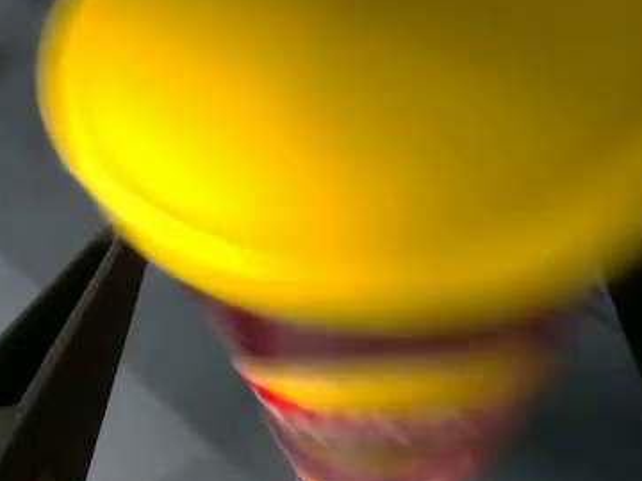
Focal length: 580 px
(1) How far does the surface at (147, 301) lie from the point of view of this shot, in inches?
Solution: I'd estimate 11.4 in.
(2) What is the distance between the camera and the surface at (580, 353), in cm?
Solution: Somewhere near 26.3 cm.
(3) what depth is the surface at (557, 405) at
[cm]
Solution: Approximately 25.0 cm.
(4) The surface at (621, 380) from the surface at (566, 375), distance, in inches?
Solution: Close to 0.9 in.
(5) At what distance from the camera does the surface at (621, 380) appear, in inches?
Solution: 10.1 in from the camera.
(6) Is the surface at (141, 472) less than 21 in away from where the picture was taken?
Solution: Yes.
